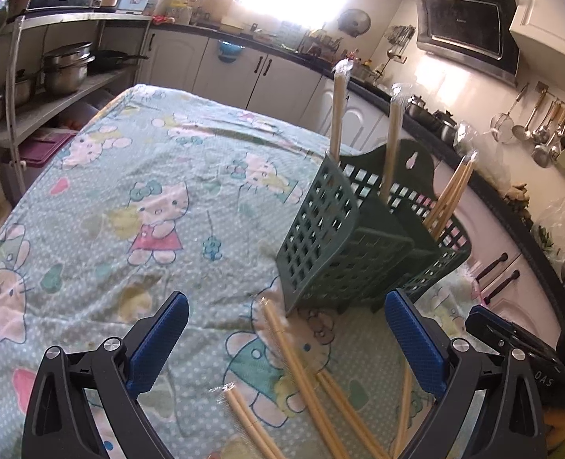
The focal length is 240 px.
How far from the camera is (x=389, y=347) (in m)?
0.22

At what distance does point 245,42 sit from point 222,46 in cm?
15.9

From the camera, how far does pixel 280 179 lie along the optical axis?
0.36m

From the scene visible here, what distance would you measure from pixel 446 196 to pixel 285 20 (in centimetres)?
213.6

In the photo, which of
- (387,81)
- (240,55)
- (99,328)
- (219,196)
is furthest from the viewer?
(387,81)

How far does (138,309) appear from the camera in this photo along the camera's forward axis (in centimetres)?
15.1

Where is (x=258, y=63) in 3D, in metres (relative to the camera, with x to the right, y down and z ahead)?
(-0.155, -1.083, 1.318)

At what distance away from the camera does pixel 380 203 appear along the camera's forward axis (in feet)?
0.66

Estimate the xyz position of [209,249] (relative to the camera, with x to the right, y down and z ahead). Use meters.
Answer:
(-0.068, 0.018, 0.219)

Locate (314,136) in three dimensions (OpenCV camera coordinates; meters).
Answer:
(0.083, -0.239, 0.590)

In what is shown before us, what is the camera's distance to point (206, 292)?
7.35 inches

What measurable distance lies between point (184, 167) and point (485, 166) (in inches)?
30.69

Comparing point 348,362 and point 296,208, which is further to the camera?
point 296,208

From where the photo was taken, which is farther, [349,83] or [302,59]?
[302,59]

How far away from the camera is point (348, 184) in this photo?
0.15m

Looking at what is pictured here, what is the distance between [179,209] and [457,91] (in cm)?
161.7

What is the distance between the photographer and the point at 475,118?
908 mm

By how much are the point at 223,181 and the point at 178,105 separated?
26.6cm

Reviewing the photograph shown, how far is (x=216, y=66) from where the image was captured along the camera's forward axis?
4.185ft

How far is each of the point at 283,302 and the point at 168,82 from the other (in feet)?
5.52

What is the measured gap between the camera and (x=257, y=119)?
0.52 m

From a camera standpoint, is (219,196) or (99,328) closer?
(99,328)

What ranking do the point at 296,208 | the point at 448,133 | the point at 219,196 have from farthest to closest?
the point at 448,133, the point at 296,208, the point at 219,196
